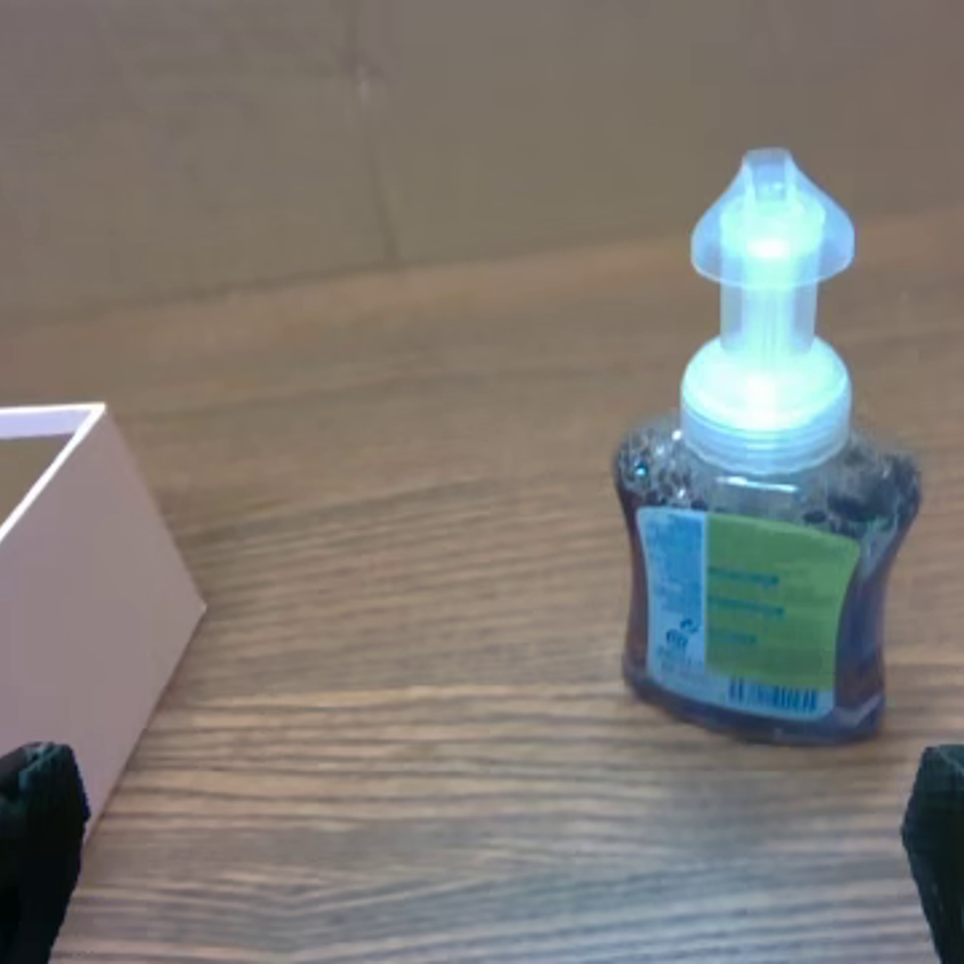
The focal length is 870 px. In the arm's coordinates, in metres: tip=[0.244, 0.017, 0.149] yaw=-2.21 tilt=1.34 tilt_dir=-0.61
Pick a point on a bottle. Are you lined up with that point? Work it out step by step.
Bottle: pixel (767, 494)
Where the gripper would land if it went straight down: below the picture
Error right in the picture ~ 0.063 m
Error up in the picture ~ 0.119 m
Picture right, in the arm's axes = (cos(yaw), sin(yaw)) = (cos(-2.21), sin(-2.21)) = (-0.597, -0.803)
Picture up, in the arm's axes = (-sin(yaw), cos(yaw)) = (0.803, -0.597)
Move = error right * picture right + error up * picture up = 0.063 * (-0.597, -0.803) + 0.119 * (0.803, -0.597) = (0.058, -0.122) m
Target = tip + move = (0.244, 0.017) + (0.058, -0.122) = (0.302, -0.105) m
Distance to move = sqrt(0.058**2 + (-0.122)**2) = 0.135 m
Lined up (within 0.02 m)? 0.135 >= 0.02, so no
